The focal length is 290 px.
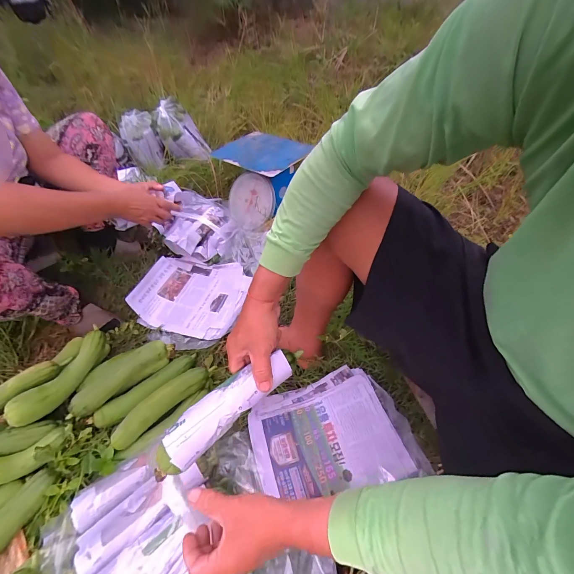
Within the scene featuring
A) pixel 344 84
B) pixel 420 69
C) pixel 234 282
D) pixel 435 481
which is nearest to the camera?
pixel 420 69

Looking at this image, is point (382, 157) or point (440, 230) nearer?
point (382, 157)

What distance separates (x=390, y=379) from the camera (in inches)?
25.46

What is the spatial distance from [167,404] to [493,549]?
1.931 feet

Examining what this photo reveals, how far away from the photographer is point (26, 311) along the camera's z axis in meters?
0.623

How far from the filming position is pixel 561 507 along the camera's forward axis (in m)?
0.206

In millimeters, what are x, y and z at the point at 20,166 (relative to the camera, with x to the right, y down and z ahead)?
(-661, -298, 720)

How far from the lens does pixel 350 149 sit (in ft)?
1.143

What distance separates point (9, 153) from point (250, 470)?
88.2 centimetres

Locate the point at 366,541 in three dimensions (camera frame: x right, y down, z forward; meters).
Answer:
(0.080, 0.255, 0.292)

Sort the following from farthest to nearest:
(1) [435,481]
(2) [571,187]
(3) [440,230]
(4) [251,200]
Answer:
1. (4) [251,200]
2. (3) [440,230]
3. (1) [435,481]
4. (2) [571,187]

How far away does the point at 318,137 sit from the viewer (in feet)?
4.325

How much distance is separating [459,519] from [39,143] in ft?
3.419

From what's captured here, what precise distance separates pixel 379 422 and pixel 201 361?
0.456 m

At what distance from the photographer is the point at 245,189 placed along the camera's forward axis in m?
1.045

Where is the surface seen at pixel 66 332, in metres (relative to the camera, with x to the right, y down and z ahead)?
(-0.637, 0.133, 0.840)

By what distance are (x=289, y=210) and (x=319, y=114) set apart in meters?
1.423

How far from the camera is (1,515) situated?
1.718 feet

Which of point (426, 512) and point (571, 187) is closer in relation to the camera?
point (571, 187)

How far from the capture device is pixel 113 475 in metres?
0.539

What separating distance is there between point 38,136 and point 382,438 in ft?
3.502

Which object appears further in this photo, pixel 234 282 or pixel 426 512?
pixel 234 282

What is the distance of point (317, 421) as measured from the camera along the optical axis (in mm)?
651
